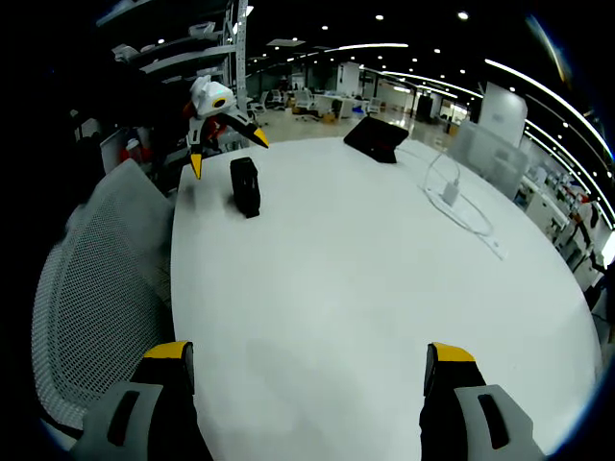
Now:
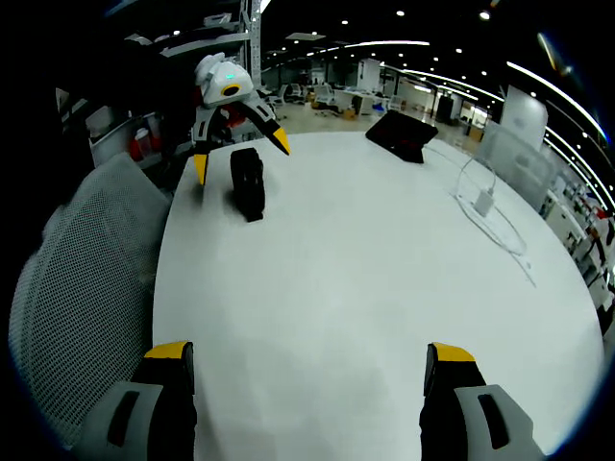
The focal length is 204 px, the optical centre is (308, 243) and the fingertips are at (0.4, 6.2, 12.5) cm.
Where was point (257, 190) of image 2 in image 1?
[253, 193]
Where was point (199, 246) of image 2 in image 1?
[203, 246]
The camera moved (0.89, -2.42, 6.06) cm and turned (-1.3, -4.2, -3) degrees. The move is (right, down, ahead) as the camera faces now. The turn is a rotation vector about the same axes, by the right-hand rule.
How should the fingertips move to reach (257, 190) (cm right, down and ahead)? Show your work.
Same point in image 1: (253, 193)
Lens distortion: small
With the camera's turn undone = (253, 193) rotated by (1.3, 4.2, 3) degrees = (271, 187)
Disparity in x = 271 − 257 = 14 px
Pixels from centre = 271 − 308 = -37 px
Depth = (focal length × move right − pixels from centre × move ahead) ÷ disparity = (204 × 0.89 − (-37) × 6.06) ÷ 14 = (181.56 − (-224.22)) ÷ 14 = 405.78 ÷ 14 = 29.0 cm
Right of the camera ≈ -7.7 cm
Down from the camera ≈ -7.9 cm
From the fingertips = (right, down, depth) − fingertips = (-7.7, -7.9, 29.0) − (0.4, 6.2, 12.5) = (-8.1, -14.1, 16.5) cm
Between the fingers? no
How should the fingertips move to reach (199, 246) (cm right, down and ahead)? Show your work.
Same point in image 1: (203, 246)
Lens distortion: too large to triangulate
Depth ≈ 24.0 cm
Right of the camera ≈ -14.3 cm
Down from the camera ≈ 0.4 cm
From the fingertips = (right, down, depth) − fingertips = (-14.3, 0.4, 24.0) − (0.4, 6.2, 12.5) = (-14.7, -5.8, 11.5) cm
Between the fingers? no
